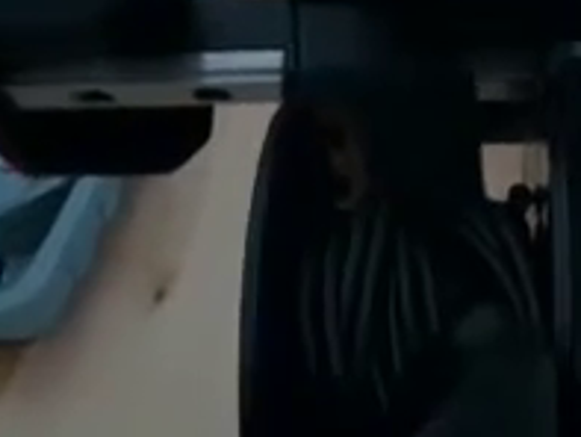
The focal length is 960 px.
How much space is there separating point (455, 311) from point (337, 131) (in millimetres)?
34

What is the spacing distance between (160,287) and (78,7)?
0.194 meters

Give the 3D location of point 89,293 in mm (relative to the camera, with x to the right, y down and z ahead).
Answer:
(-66, 25, 343)

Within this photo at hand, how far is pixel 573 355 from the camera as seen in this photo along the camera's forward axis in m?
0.091

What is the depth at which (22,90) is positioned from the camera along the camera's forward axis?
0.555 ft

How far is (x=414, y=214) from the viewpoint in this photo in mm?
151

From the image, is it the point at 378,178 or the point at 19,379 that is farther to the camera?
the point at 19,379

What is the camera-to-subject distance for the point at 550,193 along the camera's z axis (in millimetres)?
149

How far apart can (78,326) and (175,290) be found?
0.033m

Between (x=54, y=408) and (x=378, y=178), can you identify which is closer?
(x=378, y=178)

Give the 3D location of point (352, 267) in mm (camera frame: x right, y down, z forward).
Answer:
(10, 8, 153)

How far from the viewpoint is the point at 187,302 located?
0.331m

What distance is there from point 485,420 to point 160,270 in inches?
10.76

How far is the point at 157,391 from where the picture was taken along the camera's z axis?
308 mm

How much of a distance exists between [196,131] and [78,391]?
145 millimetres

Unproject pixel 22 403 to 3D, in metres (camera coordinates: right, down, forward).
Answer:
(-0.080, 0.056, 0.315)

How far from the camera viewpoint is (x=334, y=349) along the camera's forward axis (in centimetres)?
15.0

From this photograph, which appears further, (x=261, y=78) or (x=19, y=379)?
(x=19, y=379)

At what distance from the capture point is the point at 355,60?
14.9cm

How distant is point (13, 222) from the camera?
0.340m

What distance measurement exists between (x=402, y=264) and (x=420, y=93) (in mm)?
27
